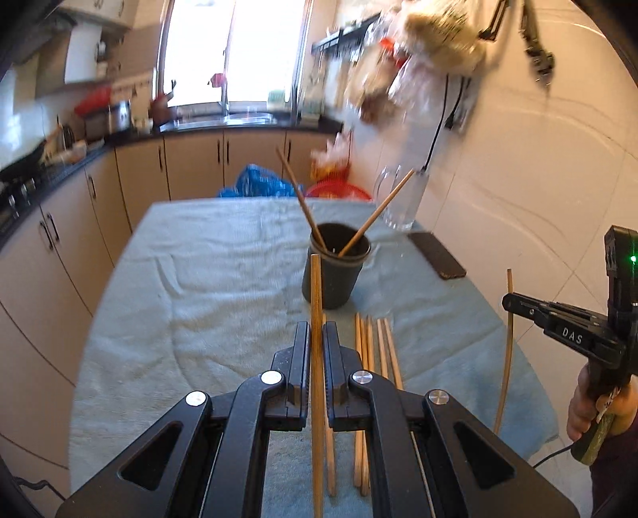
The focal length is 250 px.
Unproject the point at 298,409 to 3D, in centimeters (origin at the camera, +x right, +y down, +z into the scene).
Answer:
(-0.6, 4.6, 6.8)

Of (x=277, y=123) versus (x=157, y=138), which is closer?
(x=157, y=138)

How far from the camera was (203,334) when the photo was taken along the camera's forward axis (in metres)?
0.279

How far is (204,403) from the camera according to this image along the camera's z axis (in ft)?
0.205

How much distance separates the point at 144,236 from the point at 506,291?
837mm

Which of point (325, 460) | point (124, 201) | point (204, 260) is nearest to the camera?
point (325, 460)

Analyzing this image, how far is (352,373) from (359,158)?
1.256 m

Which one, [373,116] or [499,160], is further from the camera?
[373,116]

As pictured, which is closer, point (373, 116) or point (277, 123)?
point (373, 116)

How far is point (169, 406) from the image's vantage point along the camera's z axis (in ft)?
0.643

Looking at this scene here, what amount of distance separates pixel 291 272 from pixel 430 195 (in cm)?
58.4

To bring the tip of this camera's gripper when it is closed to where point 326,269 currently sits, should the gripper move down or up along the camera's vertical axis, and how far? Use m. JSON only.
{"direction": "up", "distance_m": 0.030}

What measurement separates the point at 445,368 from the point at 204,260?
1.358ft

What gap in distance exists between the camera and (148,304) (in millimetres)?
292

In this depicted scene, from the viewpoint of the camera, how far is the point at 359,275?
41.8cm

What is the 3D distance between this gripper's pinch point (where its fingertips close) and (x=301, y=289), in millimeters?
237

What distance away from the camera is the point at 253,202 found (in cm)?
57.1

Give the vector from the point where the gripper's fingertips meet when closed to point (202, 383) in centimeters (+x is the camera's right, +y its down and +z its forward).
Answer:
(-12.8, 9.7, 9.8)

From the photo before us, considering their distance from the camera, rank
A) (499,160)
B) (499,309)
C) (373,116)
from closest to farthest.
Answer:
(499,160)
(499,309)
(373,116)

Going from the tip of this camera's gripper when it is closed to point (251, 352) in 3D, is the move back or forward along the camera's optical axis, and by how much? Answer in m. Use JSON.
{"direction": "forward", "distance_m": 0.144}

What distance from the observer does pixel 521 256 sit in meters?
0.430

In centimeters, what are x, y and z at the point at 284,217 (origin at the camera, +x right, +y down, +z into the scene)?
(-7.1, -10.6, 53.2)

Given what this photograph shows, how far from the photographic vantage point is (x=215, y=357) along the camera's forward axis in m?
0.258

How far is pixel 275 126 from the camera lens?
122.8 centimetres

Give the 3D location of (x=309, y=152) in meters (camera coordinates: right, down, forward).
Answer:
(-0.049, -0.691, 1.381)

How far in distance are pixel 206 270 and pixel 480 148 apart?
712 millimetres

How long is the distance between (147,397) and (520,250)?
0.733 meters
